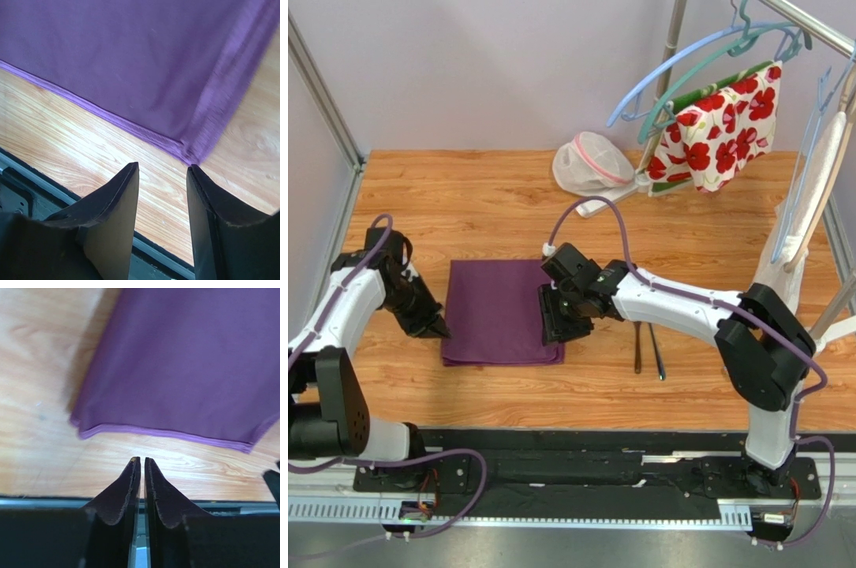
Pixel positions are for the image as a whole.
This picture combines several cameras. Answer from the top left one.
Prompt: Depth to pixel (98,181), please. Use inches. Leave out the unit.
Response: 10.5

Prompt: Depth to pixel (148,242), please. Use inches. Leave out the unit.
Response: 11.2

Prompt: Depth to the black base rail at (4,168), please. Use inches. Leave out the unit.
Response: 13.7

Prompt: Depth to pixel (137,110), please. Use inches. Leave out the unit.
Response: 7.9

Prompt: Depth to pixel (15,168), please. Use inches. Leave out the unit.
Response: 13.6

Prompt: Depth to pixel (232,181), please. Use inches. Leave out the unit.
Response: 7.5

